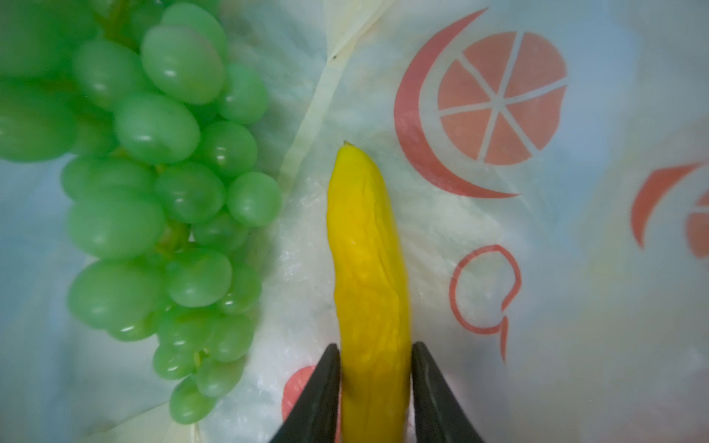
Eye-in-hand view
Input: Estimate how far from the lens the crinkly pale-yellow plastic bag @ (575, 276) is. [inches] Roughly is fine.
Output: The distance between the lens and the crinkly pale-yellow plastic bag @ (575, 276) is 4 inches.
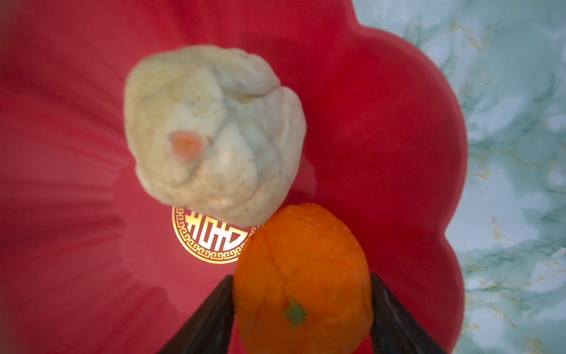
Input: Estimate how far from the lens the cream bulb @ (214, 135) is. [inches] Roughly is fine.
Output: The distance between the lens and the cream bulb @ (214, 135) is 2 inches.
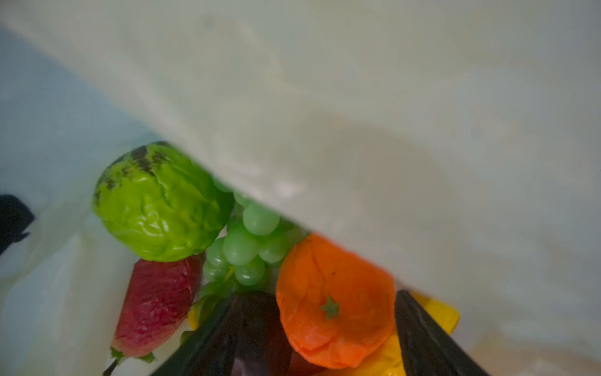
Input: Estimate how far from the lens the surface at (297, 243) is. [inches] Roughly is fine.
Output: The distance between the lens and the surface at (297, 243) is 5 inches.
